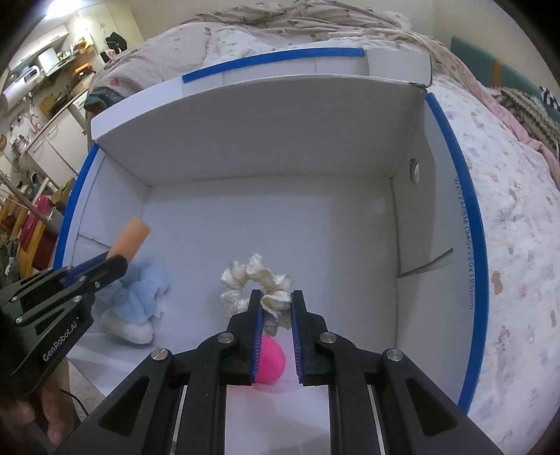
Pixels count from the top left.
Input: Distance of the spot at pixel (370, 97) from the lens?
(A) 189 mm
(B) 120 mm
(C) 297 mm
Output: (B) 120 mm
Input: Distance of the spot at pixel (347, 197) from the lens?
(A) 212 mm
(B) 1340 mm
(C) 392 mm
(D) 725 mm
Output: (A) 212 mm
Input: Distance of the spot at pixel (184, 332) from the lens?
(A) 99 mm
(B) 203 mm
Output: (B) 203 mm
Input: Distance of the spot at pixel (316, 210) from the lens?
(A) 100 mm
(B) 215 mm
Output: (B) 215 mm
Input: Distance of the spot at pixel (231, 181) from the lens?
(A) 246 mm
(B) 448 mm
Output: (A) 246 mm
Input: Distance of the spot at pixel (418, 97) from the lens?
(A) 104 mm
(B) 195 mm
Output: (A) 104 mm
